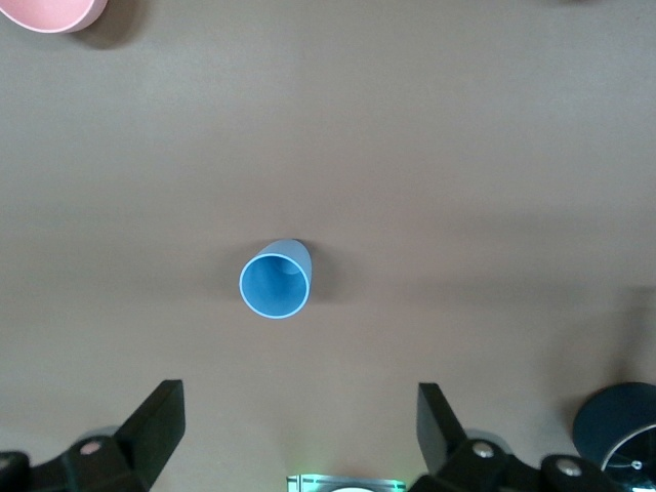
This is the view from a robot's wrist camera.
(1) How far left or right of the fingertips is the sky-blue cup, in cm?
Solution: left: 6
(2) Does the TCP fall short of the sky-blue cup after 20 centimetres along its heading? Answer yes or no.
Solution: yes
